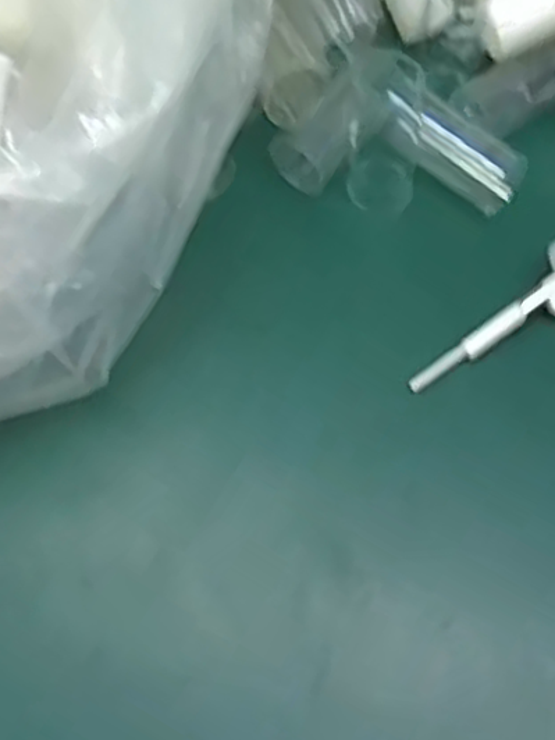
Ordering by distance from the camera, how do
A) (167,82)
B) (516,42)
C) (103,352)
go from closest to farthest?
1. (167,82)
2. (103,352)
3. (516,42)

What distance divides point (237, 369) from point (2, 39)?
10.9cm

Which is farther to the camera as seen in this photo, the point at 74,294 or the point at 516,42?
the point at 516,42

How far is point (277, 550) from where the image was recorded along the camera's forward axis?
25.5 cm

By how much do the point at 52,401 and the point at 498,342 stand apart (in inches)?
5.32

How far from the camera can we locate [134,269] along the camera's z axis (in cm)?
25.9

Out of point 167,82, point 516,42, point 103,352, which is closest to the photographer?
point 167,82

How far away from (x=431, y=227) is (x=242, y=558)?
12.5 cm

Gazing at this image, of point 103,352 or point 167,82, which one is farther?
point 103,352

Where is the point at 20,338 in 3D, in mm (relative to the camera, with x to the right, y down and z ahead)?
(-68, -8, 243)

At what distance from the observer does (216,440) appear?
10.49 inches

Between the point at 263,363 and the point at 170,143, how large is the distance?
6.9 centimetres

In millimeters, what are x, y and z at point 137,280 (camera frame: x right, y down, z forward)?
(-40, -25, 262)

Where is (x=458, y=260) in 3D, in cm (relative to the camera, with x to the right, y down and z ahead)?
(5.9, -3.5, 29.0)

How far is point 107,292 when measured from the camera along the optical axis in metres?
0.256

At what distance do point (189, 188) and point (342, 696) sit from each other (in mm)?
147

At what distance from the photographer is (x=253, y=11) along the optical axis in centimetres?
25.4

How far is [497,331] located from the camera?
270 millimetres

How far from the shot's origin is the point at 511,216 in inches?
11.60

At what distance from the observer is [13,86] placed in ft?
0.808

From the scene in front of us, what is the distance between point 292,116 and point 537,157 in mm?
83

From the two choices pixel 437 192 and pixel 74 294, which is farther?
pixel 437 192

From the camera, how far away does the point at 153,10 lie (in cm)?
23.1
